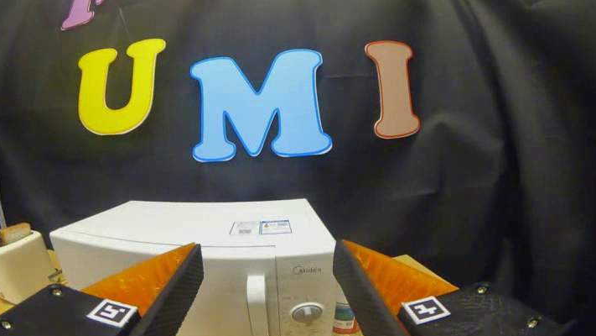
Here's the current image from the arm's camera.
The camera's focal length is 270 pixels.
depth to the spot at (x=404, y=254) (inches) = 27
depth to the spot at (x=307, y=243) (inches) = 12
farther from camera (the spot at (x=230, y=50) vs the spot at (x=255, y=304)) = spot at (x=230, y=50)
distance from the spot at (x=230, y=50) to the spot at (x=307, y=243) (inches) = 23
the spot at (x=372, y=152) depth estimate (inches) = 26
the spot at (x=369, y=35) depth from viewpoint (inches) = 26
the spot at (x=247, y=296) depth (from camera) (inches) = 11
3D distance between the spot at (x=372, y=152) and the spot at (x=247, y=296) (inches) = 20
